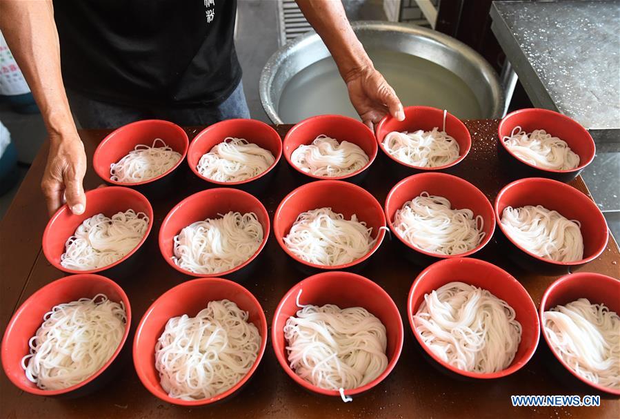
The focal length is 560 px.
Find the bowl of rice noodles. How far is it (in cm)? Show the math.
Location: (199, 341)
Edges: (143, 384), (256, 299)
Size in pixels = sqrt((256 - 143)^2 + (384 - 299)^2) = 141 px
Physical size ≈ 17.7 cm
Depth = focal length * physical size / size in pixels = 560 * 17.7 / 141 = 70.3 cm
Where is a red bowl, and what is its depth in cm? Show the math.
Location: (191, 306)
Edges: (136, 368), (245, 288)
Size in pixels = sqrt((245 - 136)^2 + (368 - 288)^2) = 135 px
Physical size ≈ 17.1 cm
Depth = focal length * physical size / size in pixels = 560 * 17.1 / 135 = 70.9 cm
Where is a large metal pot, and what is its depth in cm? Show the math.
Location: (386, 42)
Edges: (268, 61), (487, 63)
Size in pixels = sqrt((487 - 268)^2 + (63 - 61)^2) = 219 px
Physical size ≈ 49.5 cm
Depth = focal length * physical size / size in pixels = 560 * 49.5 / 219 = 126.6 cm
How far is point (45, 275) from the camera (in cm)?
79.2
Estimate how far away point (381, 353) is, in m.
0.69
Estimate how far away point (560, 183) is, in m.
0.81
